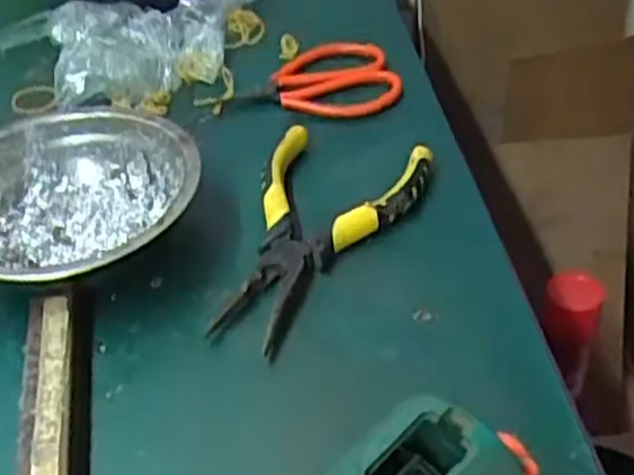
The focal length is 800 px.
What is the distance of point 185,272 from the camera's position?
39.6 centimetres

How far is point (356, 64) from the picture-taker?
0.487 metres

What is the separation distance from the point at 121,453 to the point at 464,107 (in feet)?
2.073

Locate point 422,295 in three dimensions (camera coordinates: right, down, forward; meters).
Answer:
(0.049, 0.027, 0.373)

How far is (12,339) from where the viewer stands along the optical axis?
37.0cm

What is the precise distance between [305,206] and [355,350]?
11.4 cm

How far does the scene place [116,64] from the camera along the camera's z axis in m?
0.483

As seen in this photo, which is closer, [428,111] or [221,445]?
[221,445]

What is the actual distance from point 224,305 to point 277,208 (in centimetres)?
6.0

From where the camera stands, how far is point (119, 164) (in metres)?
0.432

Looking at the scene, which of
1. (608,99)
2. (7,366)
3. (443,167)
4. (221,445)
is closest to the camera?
(221,445)

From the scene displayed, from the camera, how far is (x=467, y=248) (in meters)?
0.404

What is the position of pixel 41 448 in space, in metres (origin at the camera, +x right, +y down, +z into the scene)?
(-0.105, 0.080, 0.305)

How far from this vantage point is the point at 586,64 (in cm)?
87.3

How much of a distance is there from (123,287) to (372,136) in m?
0.170

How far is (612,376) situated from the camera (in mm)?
1101

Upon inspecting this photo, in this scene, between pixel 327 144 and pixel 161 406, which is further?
pixel 327 144

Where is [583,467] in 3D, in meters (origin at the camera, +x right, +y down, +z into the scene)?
(0.100, 0.086, 0.301)

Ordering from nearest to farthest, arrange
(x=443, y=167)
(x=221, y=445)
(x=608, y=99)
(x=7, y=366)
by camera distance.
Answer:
(x=221, y=445)
(x=7, y=366)
(x=443, y=167)
(x=608, y=99)

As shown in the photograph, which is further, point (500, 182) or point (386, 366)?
point (500, 182)

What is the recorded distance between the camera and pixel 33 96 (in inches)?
19.70

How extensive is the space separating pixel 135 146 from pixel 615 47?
61.4 centimetres

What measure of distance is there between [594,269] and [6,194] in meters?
0.820
